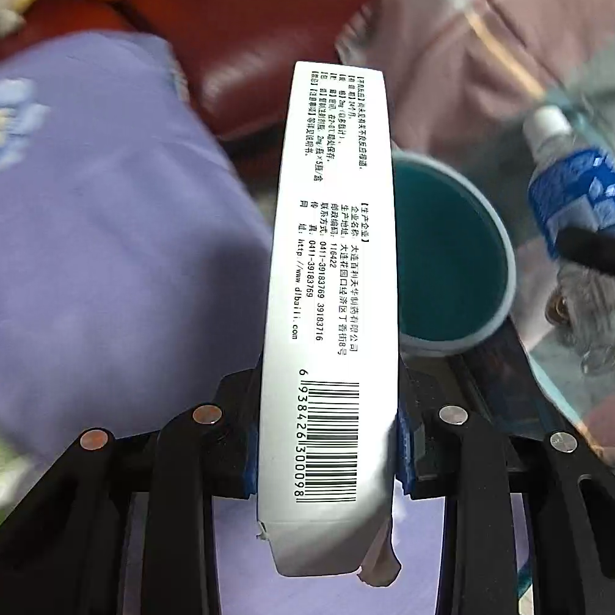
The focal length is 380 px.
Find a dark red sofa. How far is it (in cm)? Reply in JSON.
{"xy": [251, 14], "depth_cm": 51.4}
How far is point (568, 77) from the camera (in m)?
0.336
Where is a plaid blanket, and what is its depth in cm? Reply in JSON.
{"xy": [611, 50], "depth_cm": 30.2}
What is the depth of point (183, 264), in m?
0.230
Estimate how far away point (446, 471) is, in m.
0.066
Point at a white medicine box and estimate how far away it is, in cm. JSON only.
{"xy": [330, 246], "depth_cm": 9.6}
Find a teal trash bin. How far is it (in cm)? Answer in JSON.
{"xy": [451, 253], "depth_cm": 48.1}
